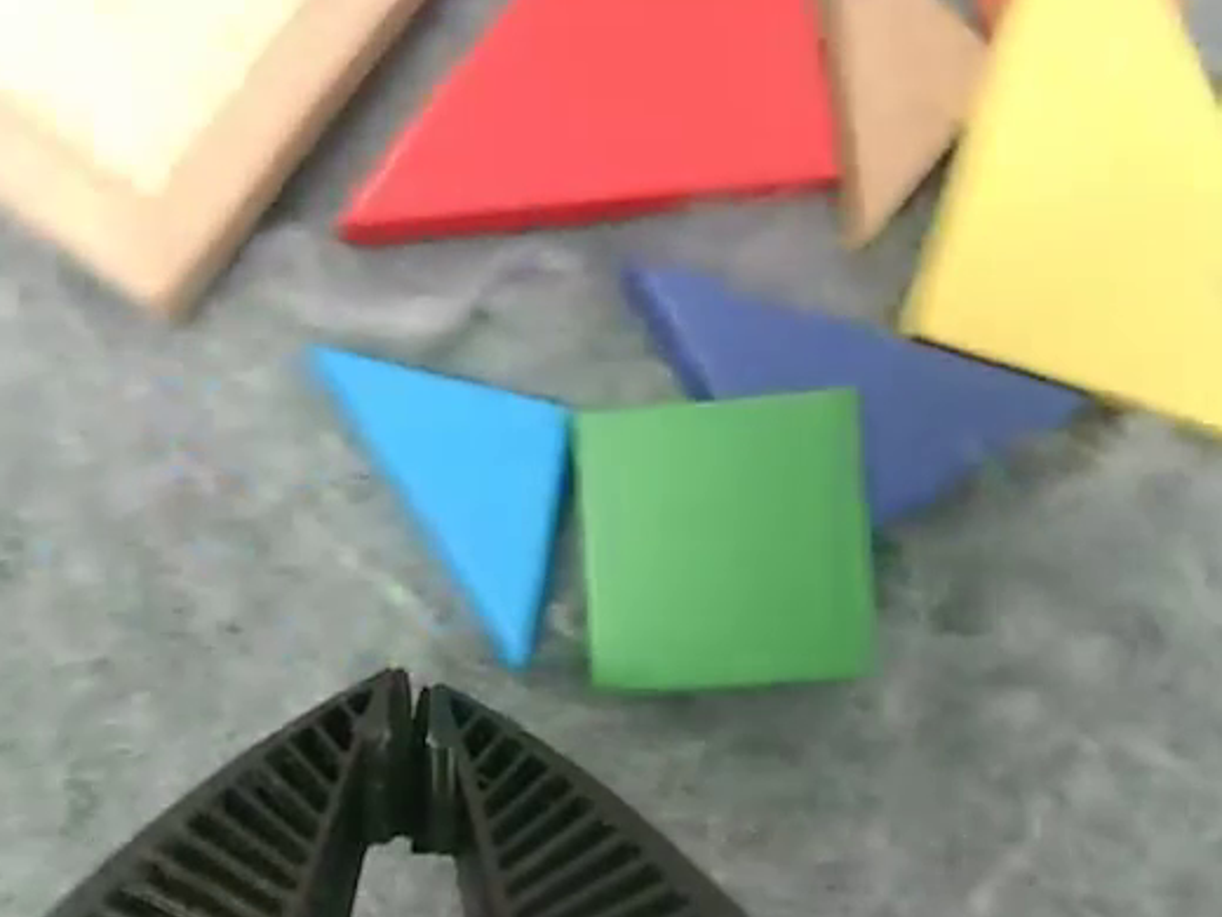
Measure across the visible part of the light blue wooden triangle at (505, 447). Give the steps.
Physical size ~ 2.4 cm
Opposite edges: (410, 511), (567, 407)
Size in pixels = sqrt((567 - 410)**2 + (511 - 407)**2) = 188 px
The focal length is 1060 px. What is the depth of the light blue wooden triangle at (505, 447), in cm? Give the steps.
Depth = focal length * physical size / size in pixels = 1060 * 2.4 / 188 = 13.5 cm
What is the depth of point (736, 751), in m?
0.139
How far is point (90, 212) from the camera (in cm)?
13.0
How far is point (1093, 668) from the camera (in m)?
0.145
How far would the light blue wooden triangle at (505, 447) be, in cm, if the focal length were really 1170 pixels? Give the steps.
Depth = focal length * physical size / size in pixels = 1170 * 2.4 / 188 = 14.9 cm
